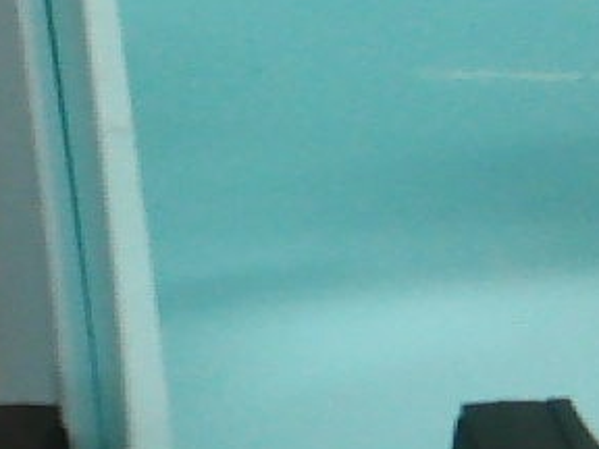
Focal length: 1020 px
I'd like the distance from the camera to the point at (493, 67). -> 27.1 centimeters
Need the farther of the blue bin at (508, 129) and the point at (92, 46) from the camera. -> The blue bin at (508, 129)
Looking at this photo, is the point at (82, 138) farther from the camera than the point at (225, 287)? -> No
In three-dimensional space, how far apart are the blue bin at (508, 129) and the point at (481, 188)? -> 1.9 centimeters
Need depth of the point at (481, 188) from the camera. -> 26.0 centimeters
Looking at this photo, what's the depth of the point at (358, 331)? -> 23.8 centimeters
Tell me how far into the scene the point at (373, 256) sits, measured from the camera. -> 24.2 centimeters
